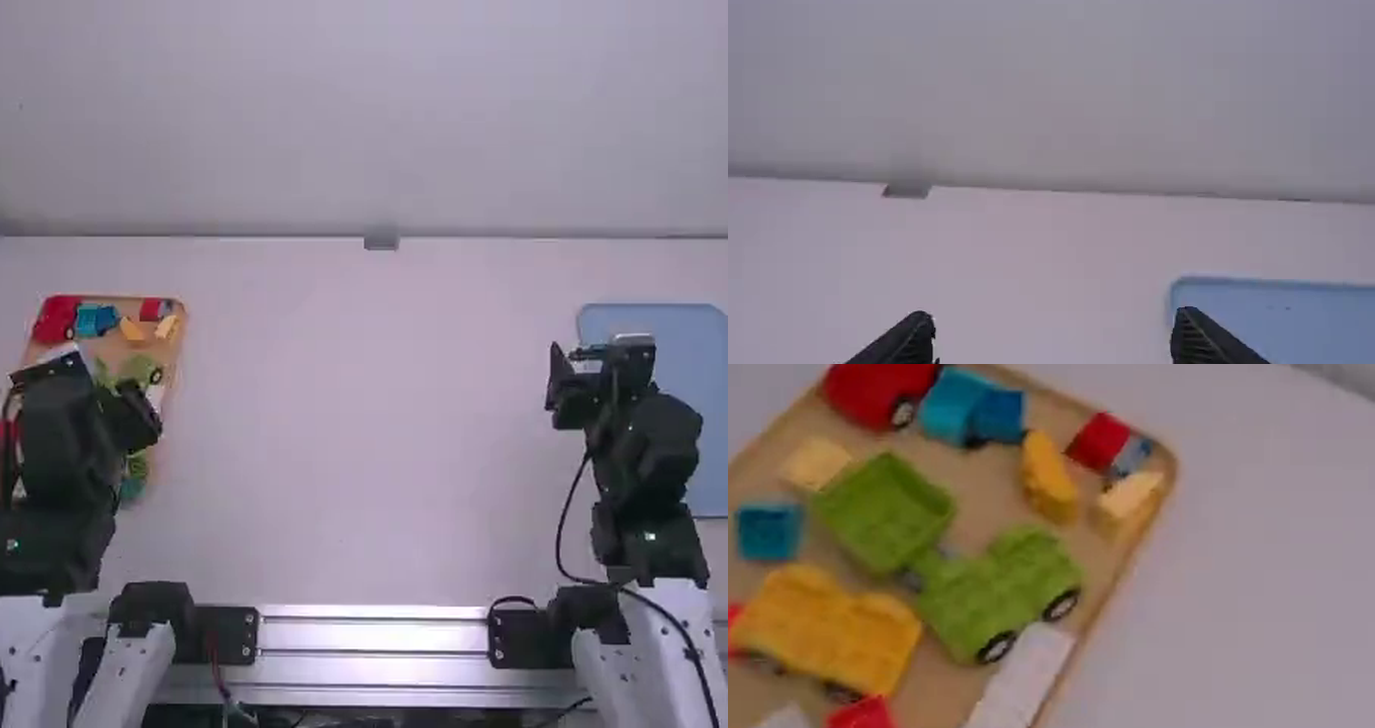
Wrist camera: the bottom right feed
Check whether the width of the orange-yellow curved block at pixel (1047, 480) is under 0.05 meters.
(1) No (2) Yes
(2) Yes
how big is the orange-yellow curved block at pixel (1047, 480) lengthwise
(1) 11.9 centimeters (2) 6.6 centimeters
(2) 6.6 centimeters
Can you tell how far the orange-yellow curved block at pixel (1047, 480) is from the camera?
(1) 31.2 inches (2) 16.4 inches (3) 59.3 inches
(2) 16.4 inches
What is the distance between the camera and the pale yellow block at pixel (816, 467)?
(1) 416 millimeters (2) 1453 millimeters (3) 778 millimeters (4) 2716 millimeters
(1) 416 millimeters
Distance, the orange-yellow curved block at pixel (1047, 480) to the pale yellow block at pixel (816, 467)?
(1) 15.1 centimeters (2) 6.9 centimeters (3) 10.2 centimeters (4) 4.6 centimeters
(1) 15.1 centimeters
